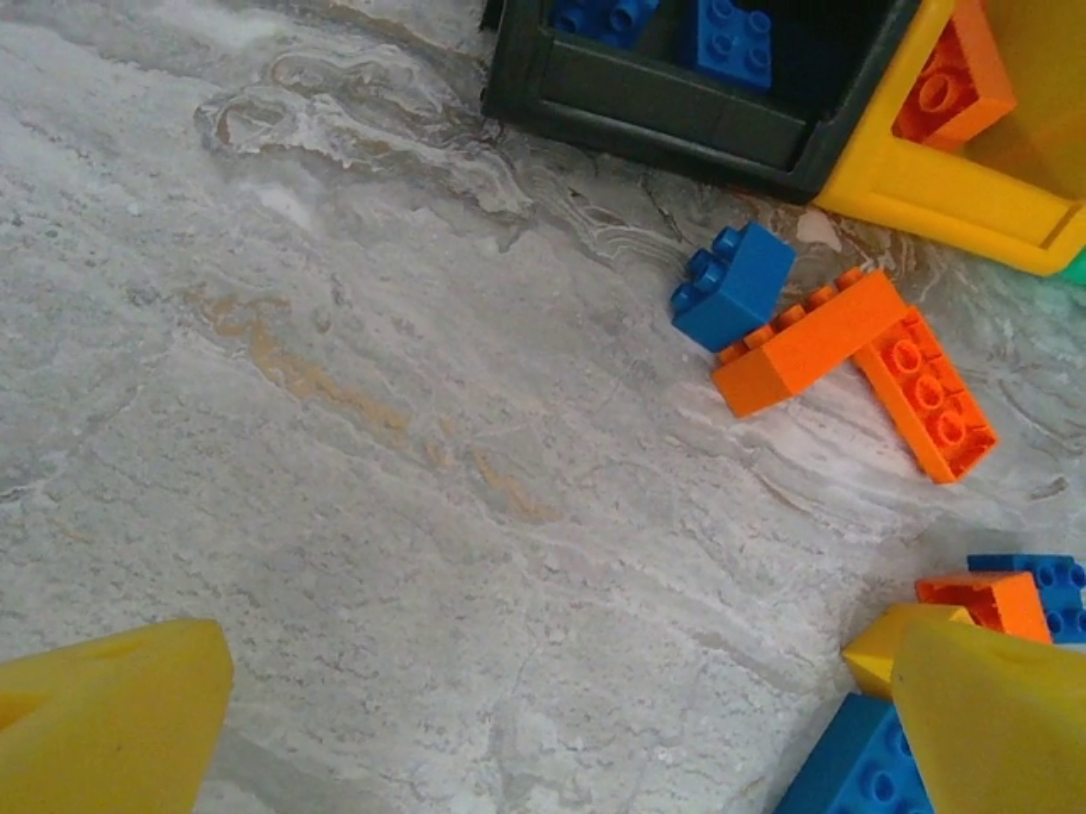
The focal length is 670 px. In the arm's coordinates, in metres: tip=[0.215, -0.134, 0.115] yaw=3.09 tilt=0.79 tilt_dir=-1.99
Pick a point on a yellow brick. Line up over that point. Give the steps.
Yellow brick: at (869, 653)
Going straight down, the gripper lands at: (433, 628)
Gap right in the image: about 0.142 m
Gap up in the image: about -0.010 m
Image right, in the arm's axes = (cos(yaw), sin(yaw)) = (cos(3.09), sin(3.09)) = (-0.999, 0.052)
Image up, in the arm's axes = (-sin(yaw), cos(yaw)) = (-0.052, -0.999)
Move = gap right * image right + gap up * image up = 0.142 * (-0.999, 0.052) + (-0.010) * (-0.052, -0.999) = (-0.141, 0.017) m
Goal = tip + move = (0.215, -0.134) + (-0.141, 0.017) = (0.074, -0.117) m
Length of the move = sqrt((-0.141)^2 + 0.017^2) = 0.142 m
Lined up to begin with (within 0.02 m)? 0.142 >= 0.02, so no
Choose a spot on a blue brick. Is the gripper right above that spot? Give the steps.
Blue brick: at (730, 295)
Going straight down, the gripper lands at: (433, 628)
Gap right in the image: about 0.082 m
Gap up in the image: about 0.099 m
Image right, in the arm's axes = (cos(yaw), sin(yaw)) = (cos(3.09), sin(3.09)) = (-0.999, 0.052)
Image up, in the arm's axes = (-sin(yaw), cos(yaw)) = (-0.052, -0.999)
Move = gap right * image right + gap up * image up = 0.082 * (-0.999, 0.052) + 0.099 * (-0.052, -0.999) = (-0.087, -0.095) m
Goal = tip + move = (0.215, -0.134) + (-0.087, -0.095) = (0.128, -0.229) m
Length of the move = sqrt((-0.087)^2 + (-0.095)^2) = 0.129 m
Lined up (within 0.02 m)? 0.129 >= 0.02, so no
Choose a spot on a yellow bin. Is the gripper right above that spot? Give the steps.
Yellow bin: at (1002, 199)
Going straight down, the gripper lands at: (433, 628)
Gap right in the image: about 0.196 m
Gap up in the image: about 0.150 m
Image right, in the arm's axes = (cos(yaw), sin(yaw)) = (cos(3.09), sin(3.09)) = (-0.999, 0.052)
Image up, in the arm's axes = (-sin(yaw), cos(yaw)) = (-0.052, -0.999)
Move = gap right * image right + gap up * image up = 0.196 * (-0.999, 0.052) + 0.150 * (-0.052, -0.999) = (-0.204, -0.140) m
Goal = tip + move = (0.215, -0.134) + (-0.204, -0.140) = (0.011, -0.274) m
Length of the move = sqrt((-0.204)^2 + (-0.140)^2) = 0.247 m
Lined up (within 0.02 m)? 0.247 >= 0.02, so no
